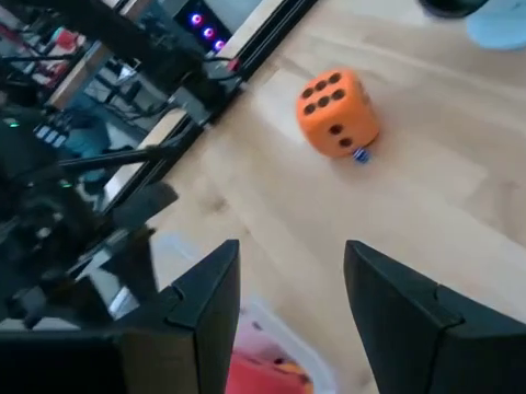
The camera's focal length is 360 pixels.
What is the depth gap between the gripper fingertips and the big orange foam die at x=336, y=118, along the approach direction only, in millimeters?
around 325 mm
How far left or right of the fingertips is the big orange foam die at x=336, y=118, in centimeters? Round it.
right by 7 cm
